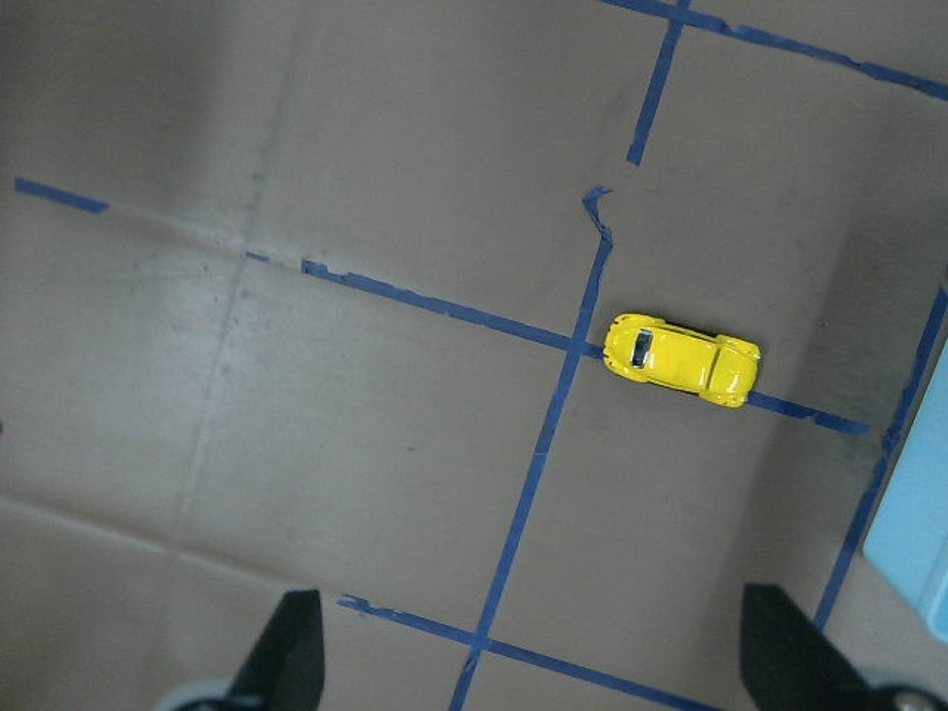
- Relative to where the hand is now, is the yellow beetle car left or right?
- right
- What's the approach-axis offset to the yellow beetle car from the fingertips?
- 12.7 inches
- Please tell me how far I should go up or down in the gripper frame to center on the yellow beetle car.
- up 1.3 inches
